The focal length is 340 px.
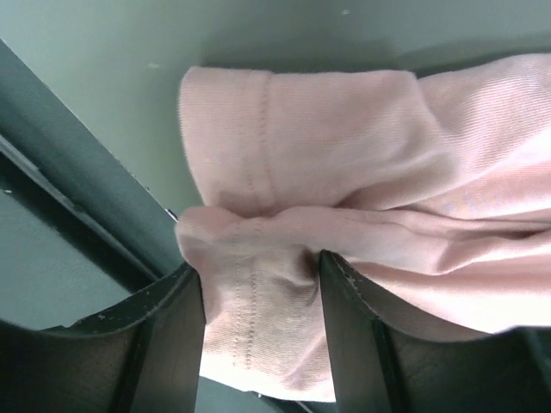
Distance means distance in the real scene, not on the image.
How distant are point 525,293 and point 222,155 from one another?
140mm

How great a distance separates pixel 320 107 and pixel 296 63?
0.016 m

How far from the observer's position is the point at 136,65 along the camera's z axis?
0.346 ft

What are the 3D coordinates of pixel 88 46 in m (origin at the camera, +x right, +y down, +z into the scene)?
(-0.057, -0.050, 0.102)

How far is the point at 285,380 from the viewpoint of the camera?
14.8 cm

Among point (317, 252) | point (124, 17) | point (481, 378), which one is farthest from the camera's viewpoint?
point (317, 252)

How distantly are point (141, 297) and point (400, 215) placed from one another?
0.319 feet

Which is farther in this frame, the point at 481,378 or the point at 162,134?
the point at 162,134

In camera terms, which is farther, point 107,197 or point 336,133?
point 107,197

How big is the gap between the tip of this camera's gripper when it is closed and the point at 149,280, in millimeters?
60

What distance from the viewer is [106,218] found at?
145 millimetres

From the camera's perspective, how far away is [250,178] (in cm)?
12.2

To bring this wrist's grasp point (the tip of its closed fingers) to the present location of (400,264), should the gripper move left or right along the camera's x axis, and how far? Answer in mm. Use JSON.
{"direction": "right", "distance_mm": 54}

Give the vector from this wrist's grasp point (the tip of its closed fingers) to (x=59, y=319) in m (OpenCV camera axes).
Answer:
(-0.097, 0.032, 0.007)

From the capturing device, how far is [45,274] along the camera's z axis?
5.66 inches

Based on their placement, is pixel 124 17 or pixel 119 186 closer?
pixel 124 17

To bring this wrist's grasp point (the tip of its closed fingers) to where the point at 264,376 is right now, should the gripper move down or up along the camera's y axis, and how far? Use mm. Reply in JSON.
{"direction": "down", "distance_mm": 50}

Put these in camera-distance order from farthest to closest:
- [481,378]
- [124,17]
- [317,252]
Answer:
[317,252] > [124,17] > [481,378]

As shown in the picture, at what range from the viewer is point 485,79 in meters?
0.110

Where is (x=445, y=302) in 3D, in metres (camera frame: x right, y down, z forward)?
(0.074, 0.040, 0.145)

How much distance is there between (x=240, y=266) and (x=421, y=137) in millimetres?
79

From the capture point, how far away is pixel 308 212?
0.124 metres

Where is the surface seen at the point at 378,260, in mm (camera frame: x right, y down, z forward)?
(41, 20, 133)

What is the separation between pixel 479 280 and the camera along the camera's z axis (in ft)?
0.474

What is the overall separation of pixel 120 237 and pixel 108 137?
0.051 metres

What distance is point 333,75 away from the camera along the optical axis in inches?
4.31
